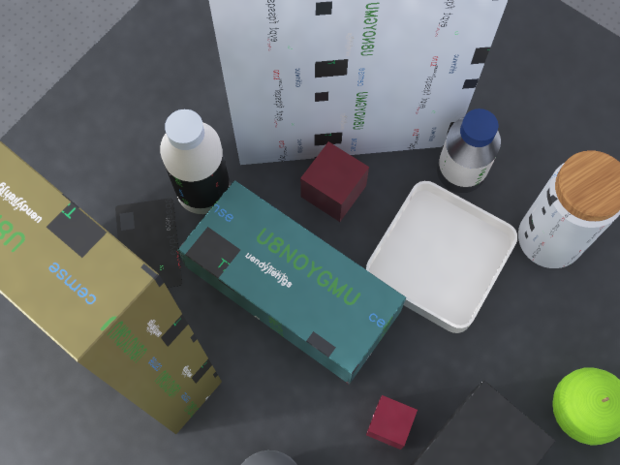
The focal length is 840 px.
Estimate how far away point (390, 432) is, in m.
0.684
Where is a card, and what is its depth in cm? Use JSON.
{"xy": [152, 236], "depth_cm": 77.3}
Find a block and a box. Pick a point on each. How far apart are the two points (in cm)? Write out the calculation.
Block: pixel (333, 181), depth ≈ 74.5 cm
Box: pixel (292, 281), depth ≈ 70.7 cm
Difference across the image ≈ 9.3 cm
Depth difference = 74.5 - 70.7 = 3.8 cm
Distance = √(difference across the image² + depth difference²) = √(9.3² + 3.8²) = 10.0 cm
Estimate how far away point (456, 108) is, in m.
0.731
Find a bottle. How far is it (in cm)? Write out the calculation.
Location: (194, 161)
Edge pixels: (167, 171), (222, 150)
Size in pixels = √((222 - 167)² + (171 - 150)²) = 59 px
Physical size ≈ 4.8 cm
Depth = focal length × physical size / size in pixels = 840 × 4.8 / 59 = 68.3 cm
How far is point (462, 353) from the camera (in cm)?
73.8
